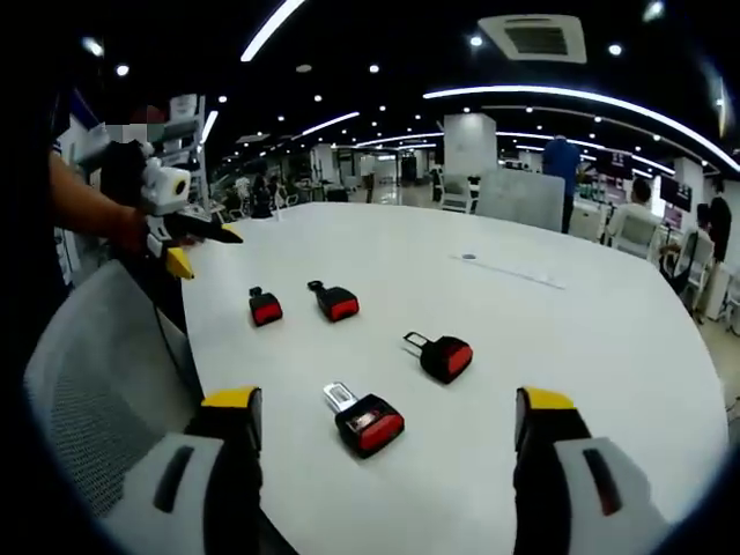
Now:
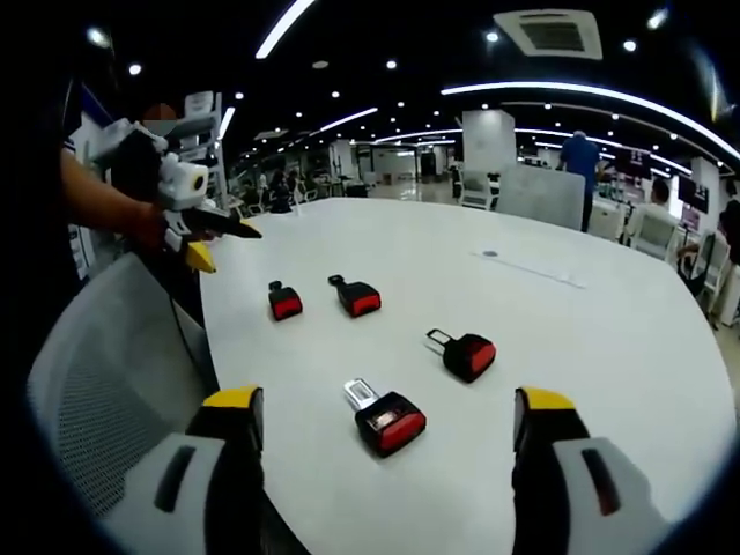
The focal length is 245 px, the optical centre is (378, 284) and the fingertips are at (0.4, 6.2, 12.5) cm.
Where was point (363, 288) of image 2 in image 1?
[341, 293]
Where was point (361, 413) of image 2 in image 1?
[341, 415]
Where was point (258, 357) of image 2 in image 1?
[239, 363]
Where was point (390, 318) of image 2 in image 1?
[368, 322]
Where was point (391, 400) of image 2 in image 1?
[369, 402]
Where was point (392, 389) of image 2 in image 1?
[370, 391]
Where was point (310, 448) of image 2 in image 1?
[292, 450]
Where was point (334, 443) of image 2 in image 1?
[316, 444]
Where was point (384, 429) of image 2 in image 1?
[363, 430]
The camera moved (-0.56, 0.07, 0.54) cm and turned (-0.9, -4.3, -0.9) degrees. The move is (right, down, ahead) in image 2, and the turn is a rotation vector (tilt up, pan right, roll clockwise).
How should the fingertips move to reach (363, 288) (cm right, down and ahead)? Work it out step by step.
Same point in image 1: (341, 293)
Lens distortion: small
Corrected for the turn = (341, 293) rotated by (0.9, 4.3, 0.9) degrees = (360, 289)
Disparity in x = 360 − 363 = -3 px, too small to triangulate
Depth ≈ 38.5 cm
Right of the camera = (x − centre x) × depth / focal length = (363 − 378) × 38.5 / 245 = -2.4 cm
Down from the camera = (y − centre y) × depth / focal length = (288 − 284) × 38.5 / 245 = 0.6 cm
Offset = (right, down, depth) − fingertips = (-2.4, 0.6, 38.5) − (0.4, 6.2, 12.5) = (-2.8, -5.6, 26.0) cm
Is that point where the fingertips would close? no
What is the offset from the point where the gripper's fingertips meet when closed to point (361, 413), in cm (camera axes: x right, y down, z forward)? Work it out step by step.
Same point in image 1: (341, 415)
Lens distortion: too large to triangulate
Depth ≈ 18.8 cm
Right of the camera ≈ -1.5 cm
Down from the camera ≈ 11.0 cm
Offset = (right, down, depth) − fingertips = (-1.5, 11.0, 18.8) − (0.4, 6.2, 12.5) = (-1.9, 4.8, 6.3) cm
Is that point where the fingertips would close? no
